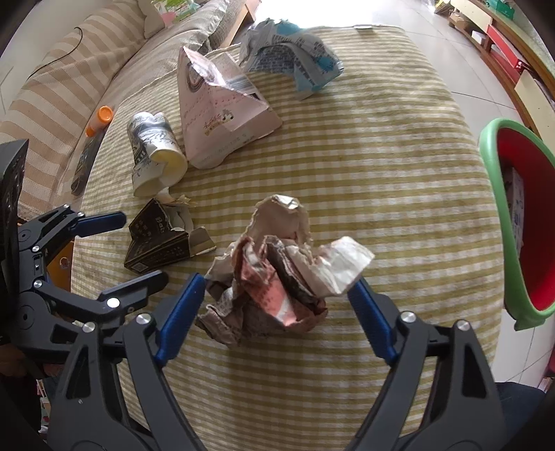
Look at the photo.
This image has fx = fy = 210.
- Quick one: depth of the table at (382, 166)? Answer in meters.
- Roughly 0.134 metres.
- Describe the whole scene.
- A black two-fingered gripper reaches over a table covered with a cloth, where several crumpled or folded pieces of what looks like paper or packaging are lying. A red bin with a green rim stands on the right, and a beige striped seat is at the upper left.
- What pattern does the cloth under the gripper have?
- It has narrow stripes in tan and pale cream.
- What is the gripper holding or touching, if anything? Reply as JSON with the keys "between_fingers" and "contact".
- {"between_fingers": "crumpled wad with pinkish-red and pale areas", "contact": "unclear"}
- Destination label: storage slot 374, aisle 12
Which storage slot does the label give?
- Slot 374
